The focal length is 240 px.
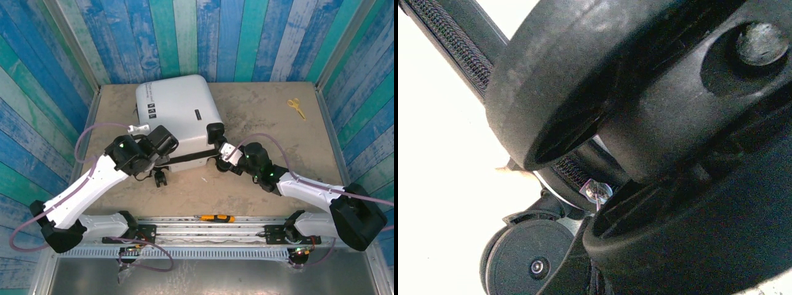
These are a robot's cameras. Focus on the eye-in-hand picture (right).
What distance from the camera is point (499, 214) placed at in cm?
18.8

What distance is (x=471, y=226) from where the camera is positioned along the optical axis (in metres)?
0.176

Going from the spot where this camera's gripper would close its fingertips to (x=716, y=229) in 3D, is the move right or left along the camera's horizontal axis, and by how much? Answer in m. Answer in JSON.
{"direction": "right", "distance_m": 0.021}

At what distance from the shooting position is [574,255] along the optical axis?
0.064 metres

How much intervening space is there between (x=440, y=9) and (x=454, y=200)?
0.147 metres

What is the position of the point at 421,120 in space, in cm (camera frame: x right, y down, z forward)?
(-14.1, -2.1, 19.4)

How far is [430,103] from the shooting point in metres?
0.203

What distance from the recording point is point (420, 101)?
0.200 meters

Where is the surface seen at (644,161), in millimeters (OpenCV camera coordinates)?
(15, 4, 71)

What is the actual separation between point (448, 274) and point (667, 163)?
0.553 feet

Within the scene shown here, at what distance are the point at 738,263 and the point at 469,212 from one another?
0.600 feet

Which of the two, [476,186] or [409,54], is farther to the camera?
[409,54]

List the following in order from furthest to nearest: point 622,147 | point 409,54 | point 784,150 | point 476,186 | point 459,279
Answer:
point 409,54 > point 476,186 > point 459,279 > point 622,147 > point 784,150

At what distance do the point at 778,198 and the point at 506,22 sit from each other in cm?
30.5

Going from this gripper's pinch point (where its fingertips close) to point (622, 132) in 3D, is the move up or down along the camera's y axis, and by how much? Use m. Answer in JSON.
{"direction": "up", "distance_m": 0.037}

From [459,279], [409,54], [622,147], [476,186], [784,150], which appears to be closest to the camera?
[784,150]

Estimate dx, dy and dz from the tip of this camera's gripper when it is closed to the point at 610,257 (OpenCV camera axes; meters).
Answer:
(0.002, -0.007, -0.041)

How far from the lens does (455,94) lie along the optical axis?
0.710 feet

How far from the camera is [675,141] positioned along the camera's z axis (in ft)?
0.207

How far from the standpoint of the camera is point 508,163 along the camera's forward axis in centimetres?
20.7

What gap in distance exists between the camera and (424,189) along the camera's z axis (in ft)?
0.568

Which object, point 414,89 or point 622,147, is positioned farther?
point 414,89

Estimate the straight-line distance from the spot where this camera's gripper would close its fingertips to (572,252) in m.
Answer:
0.031

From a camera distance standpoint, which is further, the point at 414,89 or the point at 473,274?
the point at 414,89

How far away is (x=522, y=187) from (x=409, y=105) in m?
0.113

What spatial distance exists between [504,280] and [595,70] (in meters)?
0.141

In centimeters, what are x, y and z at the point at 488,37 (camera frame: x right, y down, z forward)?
(-8.4, -8.5, 18.8)
